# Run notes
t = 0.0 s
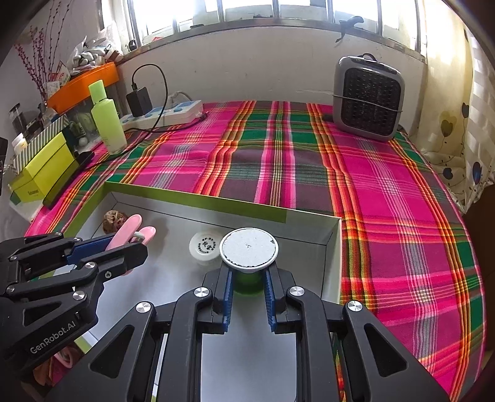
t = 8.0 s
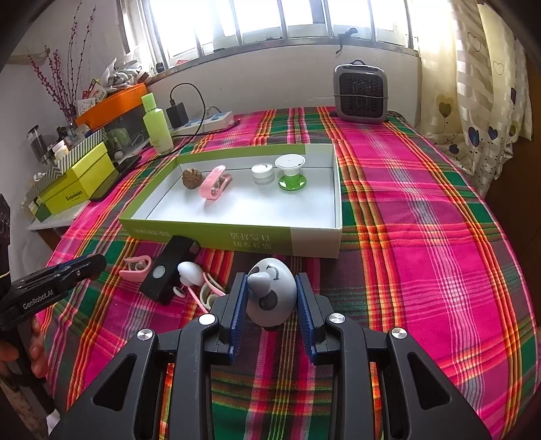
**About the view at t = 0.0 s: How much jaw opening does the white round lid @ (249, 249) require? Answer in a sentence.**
I'd put it at 3.4 centimetres.

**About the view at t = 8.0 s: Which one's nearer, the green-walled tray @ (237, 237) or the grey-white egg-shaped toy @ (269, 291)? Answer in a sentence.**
That would be the grey-white egg-shaped toy.

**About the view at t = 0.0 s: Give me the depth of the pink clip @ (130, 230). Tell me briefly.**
Maybe 12.0 centimetres.

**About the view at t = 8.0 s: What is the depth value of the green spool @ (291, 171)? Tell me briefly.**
Roughly 22.4 centimetres from the viewpoint.

